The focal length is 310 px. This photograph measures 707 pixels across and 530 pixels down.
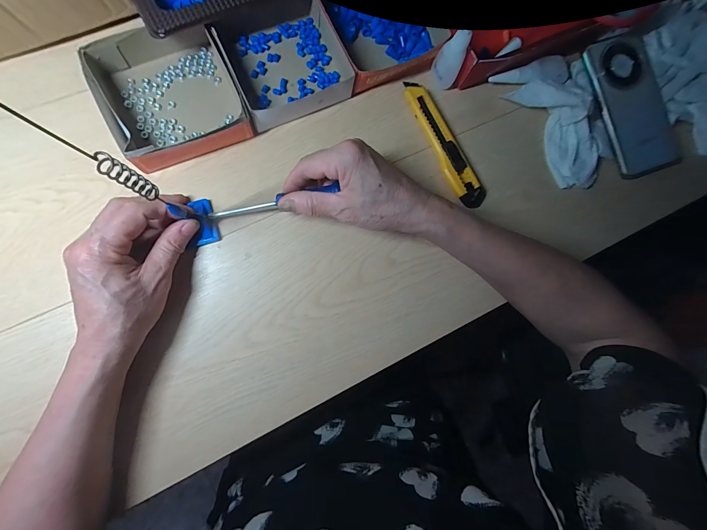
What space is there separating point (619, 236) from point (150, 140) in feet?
1.743

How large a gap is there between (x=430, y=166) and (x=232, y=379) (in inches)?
12.04

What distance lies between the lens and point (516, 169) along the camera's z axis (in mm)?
364

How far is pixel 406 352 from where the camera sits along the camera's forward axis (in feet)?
1.093

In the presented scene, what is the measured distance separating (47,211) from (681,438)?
1.766 feet

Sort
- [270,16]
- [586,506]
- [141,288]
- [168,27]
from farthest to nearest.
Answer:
[270,16] → [168,27] → [141,288] → [586,506]

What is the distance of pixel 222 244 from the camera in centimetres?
31.8

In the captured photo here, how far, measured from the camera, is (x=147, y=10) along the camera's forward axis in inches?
11.29

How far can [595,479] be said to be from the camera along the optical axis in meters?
0.202

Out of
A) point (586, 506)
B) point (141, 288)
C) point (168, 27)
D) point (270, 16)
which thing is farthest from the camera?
point (270, 16)

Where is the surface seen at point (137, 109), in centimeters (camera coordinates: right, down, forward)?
(-22.2, -16.0, 32.3)

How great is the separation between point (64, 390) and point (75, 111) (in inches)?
10.62

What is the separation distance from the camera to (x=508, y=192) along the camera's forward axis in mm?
360

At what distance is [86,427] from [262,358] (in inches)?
5.47

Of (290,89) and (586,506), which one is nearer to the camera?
(586,506)

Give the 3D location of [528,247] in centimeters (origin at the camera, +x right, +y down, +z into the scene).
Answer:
(15.5, -1.6, 27.7)

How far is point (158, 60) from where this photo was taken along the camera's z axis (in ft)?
1.070

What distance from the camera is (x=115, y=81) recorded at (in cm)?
32.1

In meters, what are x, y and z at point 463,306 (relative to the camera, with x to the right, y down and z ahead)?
(0.121, 0.045, 0.345)

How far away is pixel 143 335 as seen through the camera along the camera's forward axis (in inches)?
10.55

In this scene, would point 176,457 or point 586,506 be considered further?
point 176,457

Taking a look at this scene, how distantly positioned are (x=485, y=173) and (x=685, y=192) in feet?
0.842

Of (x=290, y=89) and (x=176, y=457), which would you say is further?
(x=290, y=89)
